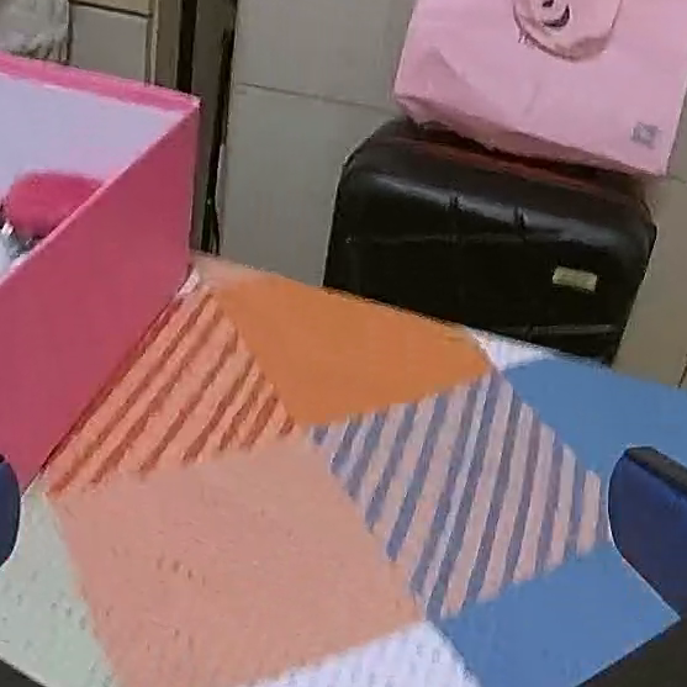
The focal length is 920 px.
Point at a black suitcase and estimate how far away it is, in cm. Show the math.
Position in the image: (487, 237)
Endpoints: (336, 198), (643, 276)
Apparent span = sqrt((643 - 336)**2 + (276 - 198)**2) = 317 px
Real span ~ 34.9 cm
Depth = focal length * real span / apparent span = 920 * 34.9 / 317 = 101.3 cm
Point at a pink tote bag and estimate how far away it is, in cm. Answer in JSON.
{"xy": [555, 40], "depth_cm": 95.9}
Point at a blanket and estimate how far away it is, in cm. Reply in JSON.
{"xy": [327, 508], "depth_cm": 38.3}
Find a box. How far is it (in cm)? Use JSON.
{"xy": [31, 286], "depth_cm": 32.9}
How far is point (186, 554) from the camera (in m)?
0.350
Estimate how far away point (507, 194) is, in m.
0.976
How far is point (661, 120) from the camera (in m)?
0.934
